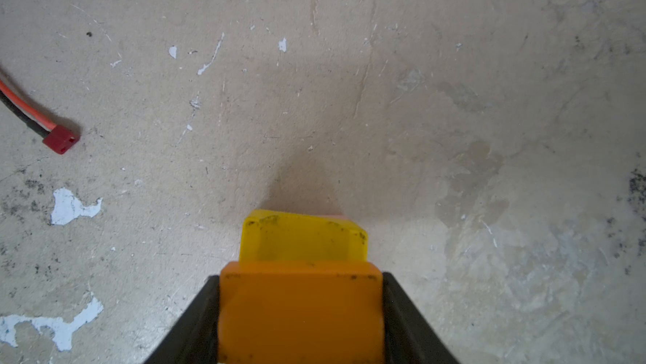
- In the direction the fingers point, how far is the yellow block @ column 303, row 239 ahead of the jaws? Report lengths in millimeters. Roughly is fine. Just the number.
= 27
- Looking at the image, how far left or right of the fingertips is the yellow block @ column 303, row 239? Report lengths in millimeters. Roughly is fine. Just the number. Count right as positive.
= +5
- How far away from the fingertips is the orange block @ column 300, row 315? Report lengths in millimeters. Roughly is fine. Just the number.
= 14
